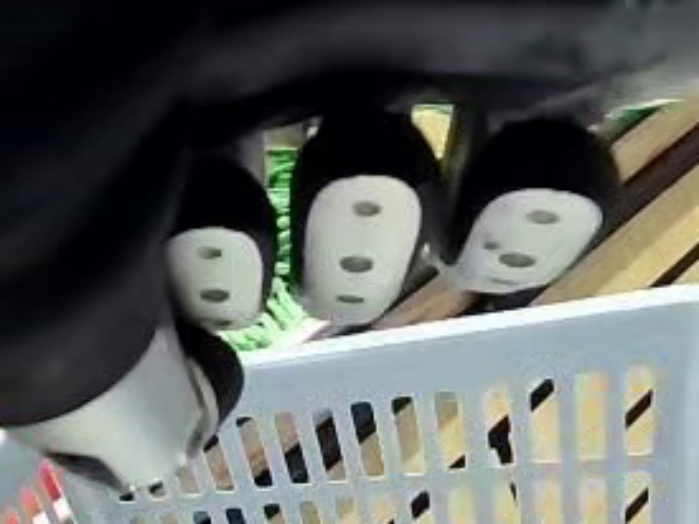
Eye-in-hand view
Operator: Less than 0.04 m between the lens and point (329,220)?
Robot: no
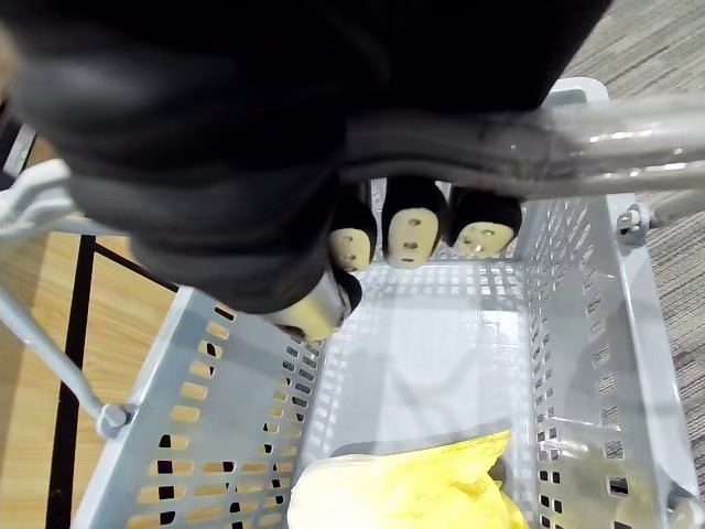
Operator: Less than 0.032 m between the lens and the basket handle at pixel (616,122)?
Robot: no
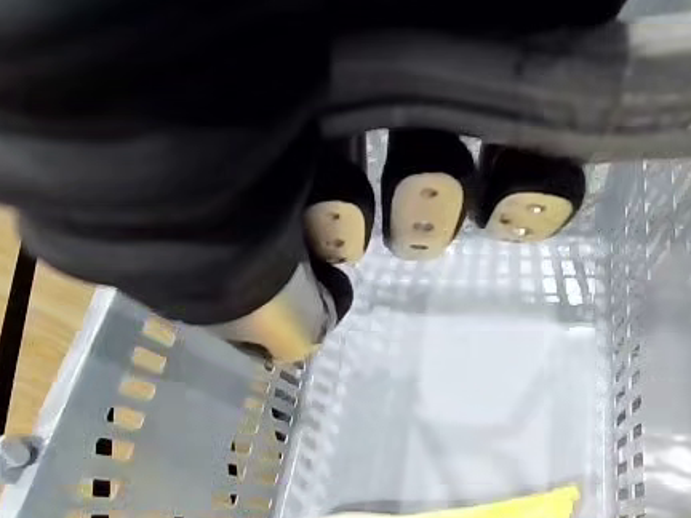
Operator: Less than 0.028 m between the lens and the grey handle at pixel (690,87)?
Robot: no
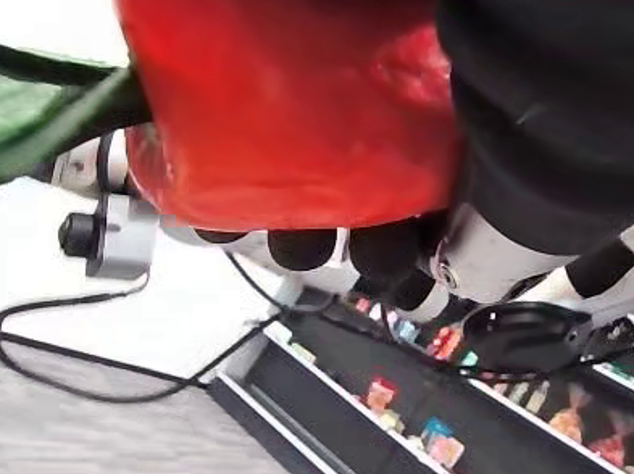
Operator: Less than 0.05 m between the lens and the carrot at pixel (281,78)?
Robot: no
